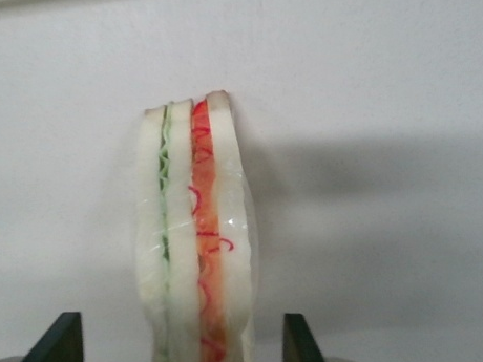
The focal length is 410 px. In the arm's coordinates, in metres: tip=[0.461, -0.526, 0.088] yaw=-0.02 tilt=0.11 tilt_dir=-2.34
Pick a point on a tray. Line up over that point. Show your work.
Tray: at (382, 67)
Where the gripper would land: (185, 324)
Gap right in the picture ≈ 0.094 m
Gap up in the picture ≈ 0.102 m
Picture right, in the arm's axes = (cos(yaw), sin(yaw)) = (cos(-0.02), sin(-0.02)) = (1.000, -0.020)
Picture up, in the arm's axes = (-sin(yaw), cos(yaw)) = (0.020, 1.000)
Move = gap right × picture right + gap up × picture up = 0.094 × (1.000, -0.020) + 0.102 × (0.020, 1.000) = (0.096, 0.100) m
Target = tip + move = (0.461, -0.526) + (0.096, 0.100) = (0.557, -0.426) m
Distance to move = √(0.096² + 0.100²) = 0.139 m
Lined up already (within 0.02 m)? 0.139 ≥ 0.02, so no
